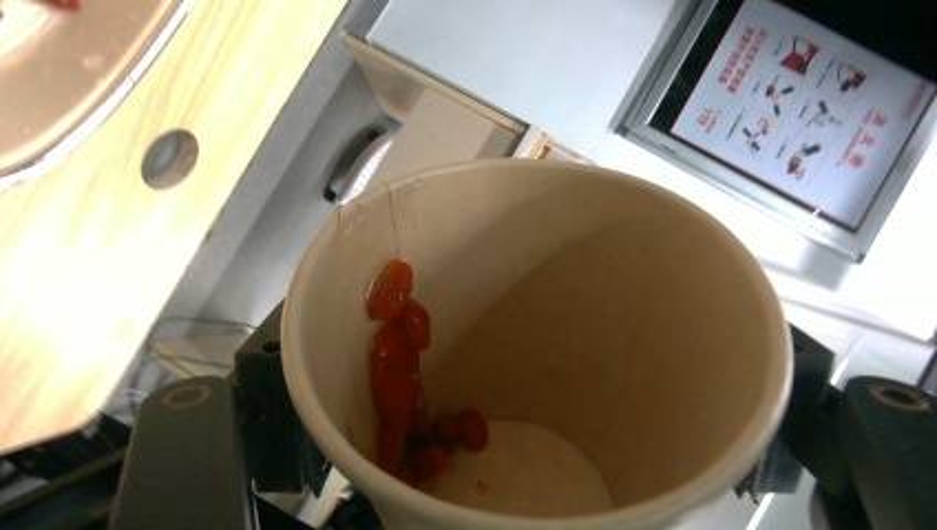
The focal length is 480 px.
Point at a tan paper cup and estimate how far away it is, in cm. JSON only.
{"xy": [597, 297], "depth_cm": 11.2}
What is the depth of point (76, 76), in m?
0.139
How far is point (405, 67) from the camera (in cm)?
153.2
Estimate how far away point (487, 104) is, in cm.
148.0
